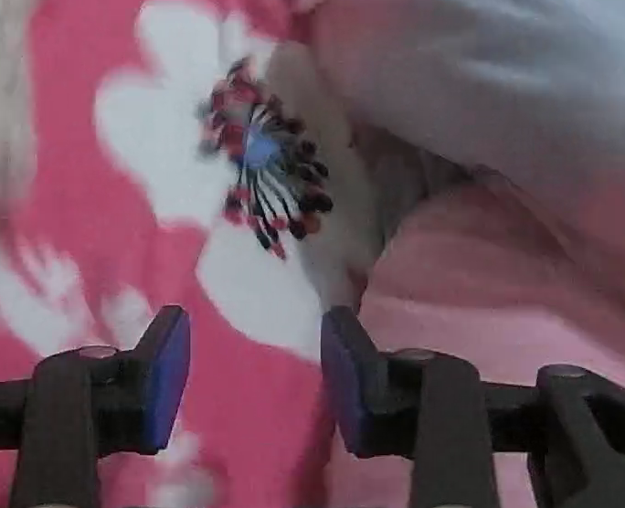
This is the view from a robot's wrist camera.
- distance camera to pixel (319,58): 33.4 cm
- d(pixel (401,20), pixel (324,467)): 17.9 cm
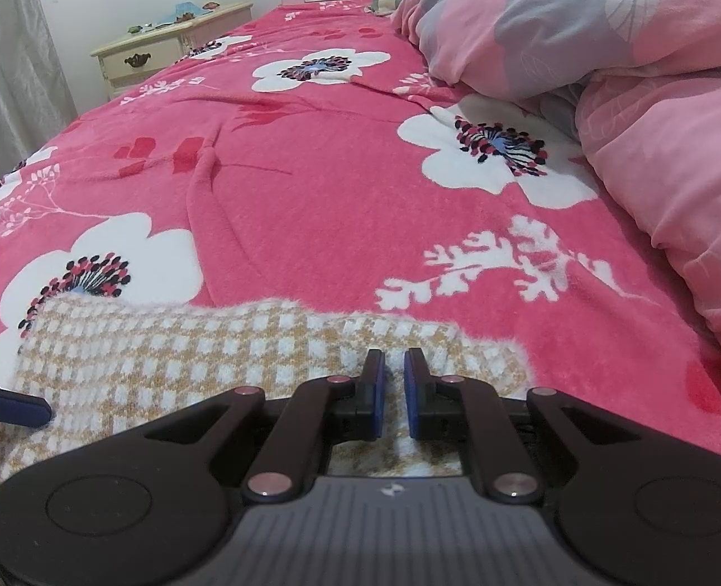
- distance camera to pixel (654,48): 17.5 cm
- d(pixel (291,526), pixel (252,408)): 3.9 cm
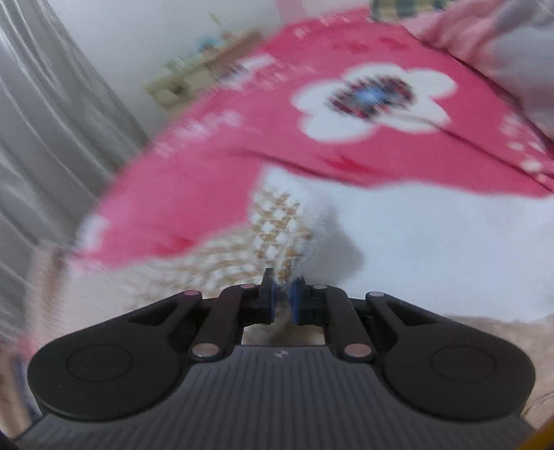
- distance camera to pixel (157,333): 6.0 cm
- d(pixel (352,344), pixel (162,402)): 4.8 cm
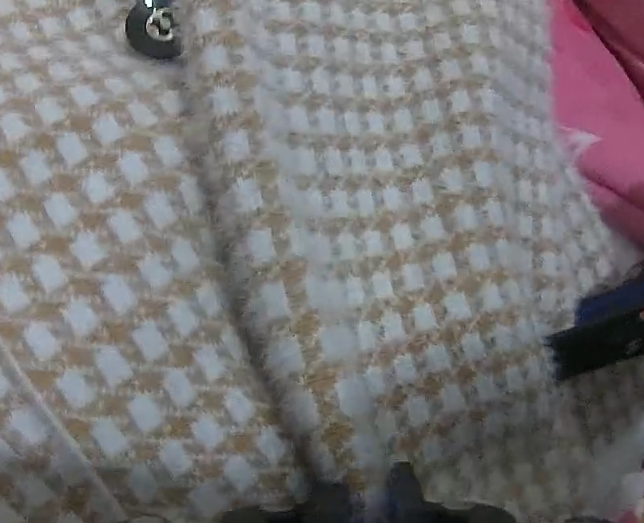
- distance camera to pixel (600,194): 25.8 cm
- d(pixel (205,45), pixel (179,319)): 6.8 cm
